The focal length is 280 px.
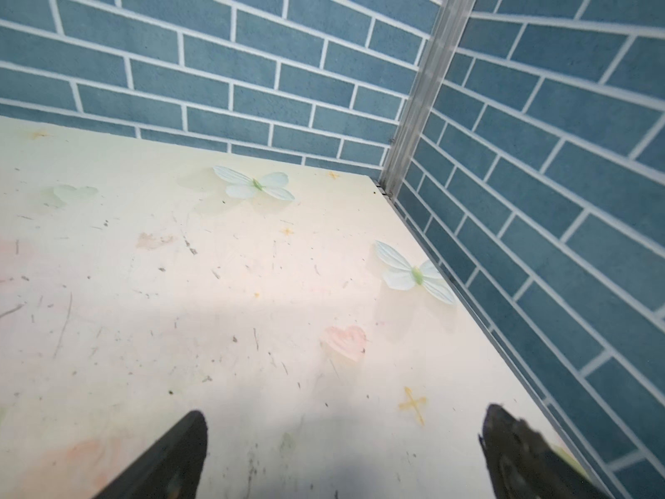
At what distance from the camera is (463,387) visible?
23.1 centimetres

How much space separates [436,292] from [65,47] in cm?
52.8

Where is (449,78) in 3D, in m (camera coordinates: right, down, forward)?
(0.191, -0.258, 0.462)

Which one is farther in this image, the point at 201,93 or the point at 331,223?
the point at 201,93

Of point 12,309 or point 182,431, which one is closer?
point 182,431

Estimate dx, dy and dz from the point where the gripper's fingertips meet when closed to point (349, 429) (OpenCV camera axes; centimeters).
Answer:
(1.0, 5.7, 8.9)

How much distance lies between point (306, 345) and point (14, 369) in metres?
0.172

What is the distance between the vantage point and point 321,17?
413 mm

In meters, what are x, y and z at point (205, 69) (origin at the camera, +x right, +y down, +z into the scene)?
(-0.178, -0.236, 0.411)

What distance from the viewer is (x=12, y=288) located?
19.6cm

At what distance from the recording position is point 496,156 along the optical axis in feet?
1.233

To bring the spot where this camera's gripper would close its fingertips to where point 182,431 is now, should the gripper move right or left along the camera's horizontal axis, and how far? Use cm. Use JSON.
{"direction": "left", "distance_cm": 4.5}

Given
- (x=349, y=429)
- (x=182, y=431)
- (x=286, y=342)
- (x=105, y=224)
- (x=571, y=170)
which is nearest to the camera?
(x=182, y=431)

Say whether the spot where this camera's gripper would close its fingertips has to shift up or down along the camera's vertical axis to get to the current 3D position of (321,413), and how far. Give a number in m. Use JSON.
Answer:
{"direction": "down", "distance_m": 0.049}

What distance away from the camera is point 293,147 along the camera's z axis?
50.9cm

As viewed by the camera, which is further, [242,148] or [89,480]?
[242,148]

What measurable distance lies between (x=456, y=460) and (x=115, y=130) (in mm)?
551

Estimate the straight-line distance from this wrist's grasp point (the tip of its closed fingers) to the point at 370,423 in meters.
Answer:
0.114

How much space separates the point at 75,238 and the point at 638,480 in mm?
518

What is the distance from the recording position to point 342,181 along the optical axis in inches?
19.38

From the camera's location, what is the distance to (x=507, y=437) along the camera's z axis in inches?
2.95

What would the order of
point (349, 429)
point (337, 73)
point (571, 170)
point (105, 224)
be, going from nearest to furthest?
point (349, 429)
point (105, 224)
point (571, 170)
point (337, 73)

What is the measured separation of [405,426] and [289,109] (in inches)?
17.65

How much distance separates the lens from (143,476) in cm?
6.6

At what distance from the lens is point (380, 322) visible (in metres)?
0.262

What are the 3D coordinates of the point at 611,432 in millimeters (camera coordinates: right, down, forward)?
(259, 159, 246)

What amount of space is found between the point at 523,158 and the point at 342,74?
0.294 meters
